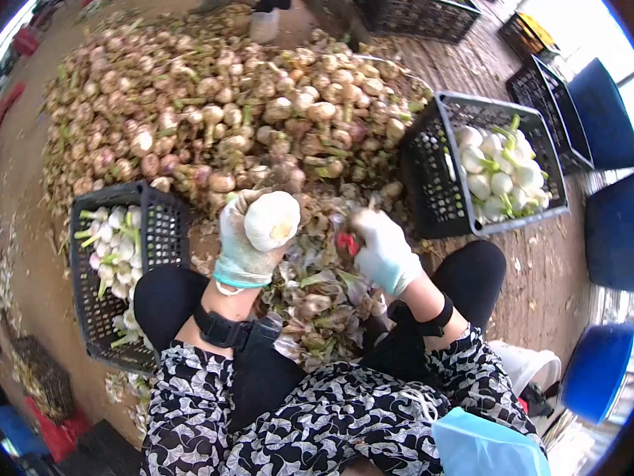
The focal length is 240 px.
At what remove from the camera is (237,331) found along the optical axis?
0.844ft

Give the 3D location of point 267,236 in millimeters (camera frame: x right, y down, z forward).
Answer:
(-48, -1, 233)

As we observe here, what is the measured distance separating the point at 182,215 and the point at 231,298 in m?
0.468

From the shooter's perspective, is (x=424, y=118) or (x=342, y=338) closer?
(x=424, y=118)

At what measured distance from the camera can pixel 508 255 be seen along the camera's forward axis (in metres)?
0.593

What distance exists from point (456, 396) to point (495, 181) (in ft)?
1.464

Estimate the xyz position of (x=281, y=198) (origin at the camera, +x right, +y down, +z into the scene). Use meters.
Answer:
(-0.036, -0.040, 0.240)

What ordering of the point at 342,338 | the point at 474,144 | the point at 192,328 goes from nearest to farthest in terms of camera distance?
the point at 192,328
the point at 474,144
the point at 342,338

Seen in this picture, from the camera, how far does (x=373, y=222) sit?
1.035 ft

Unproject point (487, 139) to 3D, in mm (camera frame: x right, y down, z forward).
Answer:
(432, -240, 467)

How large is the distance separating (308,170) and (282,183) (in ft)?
1.240

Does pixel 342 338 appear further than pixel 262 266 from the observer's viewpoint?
Yes

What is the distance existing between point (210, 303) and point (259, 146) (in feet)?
1.606

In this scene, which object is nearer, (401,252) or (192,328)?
(192,328)

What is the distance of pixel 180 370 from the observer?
0.217 m

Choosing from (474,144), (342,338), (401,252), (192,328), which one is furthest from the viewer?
(342,338)

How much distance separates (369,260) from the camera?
0.948 feet

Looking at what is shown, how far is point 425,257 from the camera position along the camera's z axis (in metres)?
0.608

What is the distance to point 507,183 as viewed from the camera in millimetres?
417

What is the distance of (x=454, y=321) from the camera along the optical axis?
27.2 centimetres

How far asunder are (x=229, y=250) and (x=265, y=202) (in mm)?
66

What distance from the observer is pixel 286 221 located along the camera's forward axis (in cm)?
24.3

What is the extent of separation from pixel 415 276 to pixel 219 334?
0.773ft
